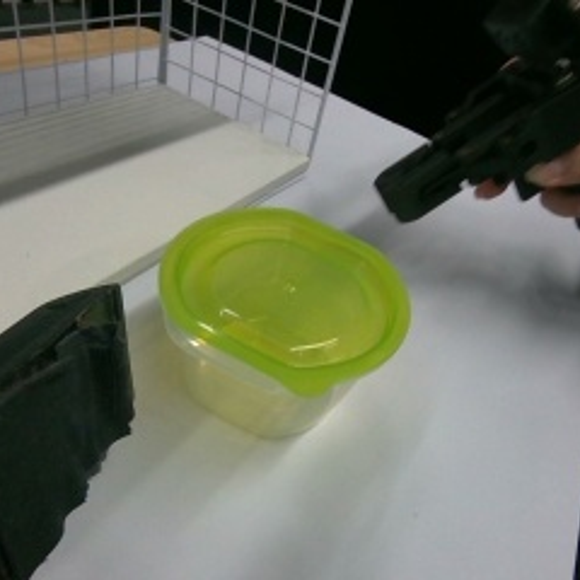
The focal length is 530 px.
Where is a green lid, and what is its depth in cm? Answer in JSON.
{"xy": [279, 291], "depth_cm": 23.4}
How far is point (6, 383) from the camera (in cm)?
6.1
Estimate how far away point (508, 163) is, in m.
0.269
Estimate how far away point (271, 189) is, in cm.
38.2
